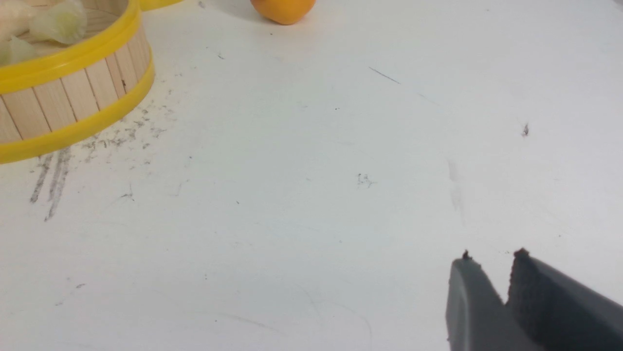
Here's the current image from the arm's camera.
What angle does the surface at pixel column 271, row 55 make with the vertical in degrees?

90°

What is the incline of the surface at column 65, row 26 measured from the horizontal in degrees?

49°

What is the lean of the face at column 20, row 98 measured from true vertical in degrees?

3°

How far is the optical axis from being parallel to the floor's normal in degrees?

48°

